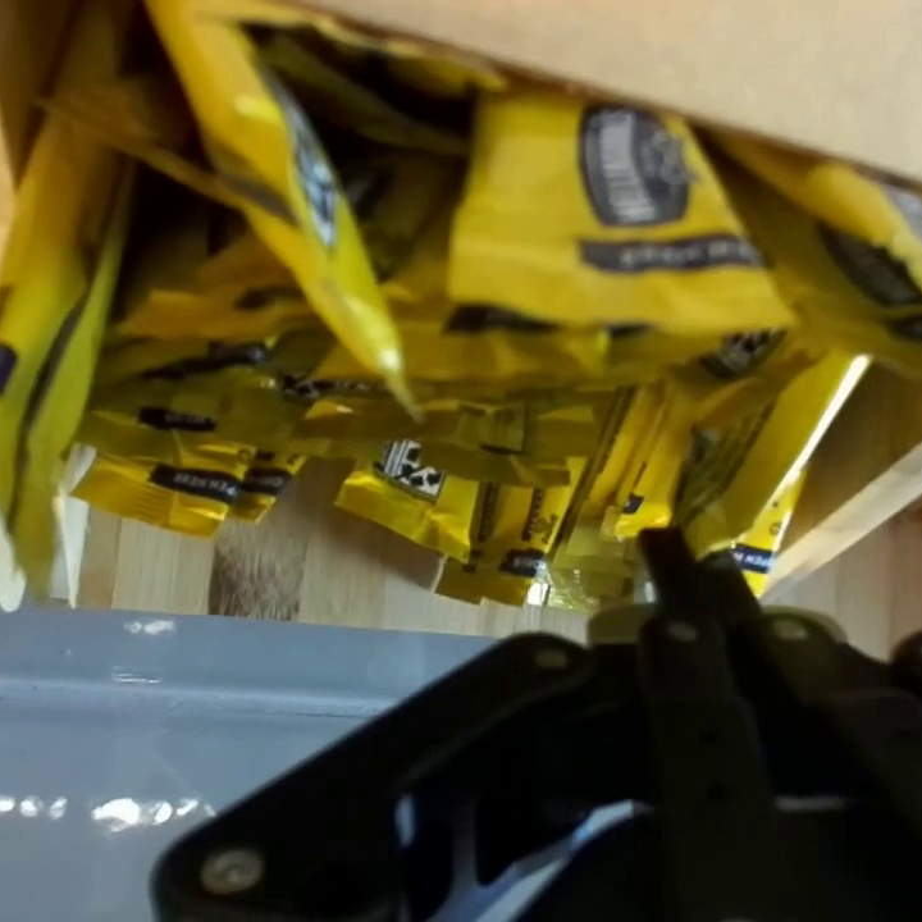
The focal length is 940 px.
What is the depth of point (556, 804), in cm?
12.4
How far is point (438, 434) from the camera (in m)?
0.168
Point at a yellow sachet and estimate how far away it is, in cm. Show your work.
Location: (598, 232)
Opposite edges: (466, 189), (751, 244)
Apparent size = √((751 − 466)² + (244 − 189)²) = 290 px
True size ≈ 2.8 cm
Distance from the camera = focal length × true size ÷ apparent size = 940 × 2.8 ÷ 290 = 9.1 cm
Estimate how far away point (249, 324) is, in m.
0.116
